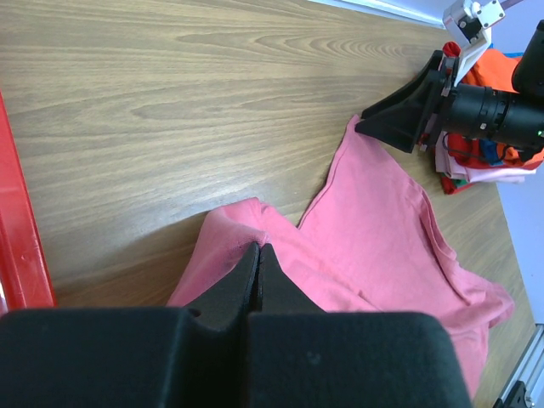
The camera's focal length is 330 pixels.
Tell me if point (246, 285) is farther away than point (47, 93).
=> No.
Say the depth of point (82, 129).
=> 25.5 cm from the camera.
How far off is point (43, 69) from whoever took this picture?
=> Maybe 24.5 cm.
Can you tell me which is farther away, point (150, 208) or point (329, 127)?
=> I'd go with point (329, 127).
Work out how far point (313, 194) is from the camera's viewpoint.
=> Roughly 39.4 cm.
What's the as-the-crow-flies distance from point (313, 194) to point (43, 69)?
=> 27.8 cm or so.
